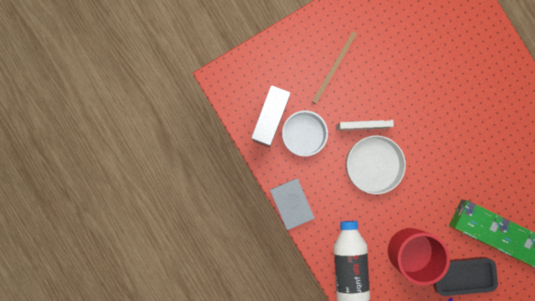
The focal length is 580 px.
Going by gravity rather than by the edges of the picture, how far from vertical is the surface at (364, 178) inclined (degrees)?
90 deg
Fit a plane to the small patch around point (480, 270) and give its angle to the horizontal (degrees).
0 deg
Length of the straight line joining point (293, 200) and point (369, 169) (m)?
0.14 meters
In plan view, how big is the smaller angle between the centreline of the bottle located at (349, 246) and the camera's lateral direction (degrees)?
87 deg
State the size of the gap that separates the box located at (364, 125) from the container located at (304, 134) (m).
0.02 meters
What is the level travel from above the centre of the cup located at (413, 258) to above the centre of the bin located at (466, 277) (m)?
0.10 meters
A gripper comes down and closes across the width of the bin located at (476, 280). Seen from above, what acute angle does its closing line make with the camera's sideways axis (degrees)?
84 deg
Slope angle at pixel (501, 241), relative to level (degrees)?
0 deg
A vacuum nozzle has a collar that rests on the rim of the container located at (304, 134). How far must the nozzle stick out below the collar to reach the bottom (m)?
0.04 meters
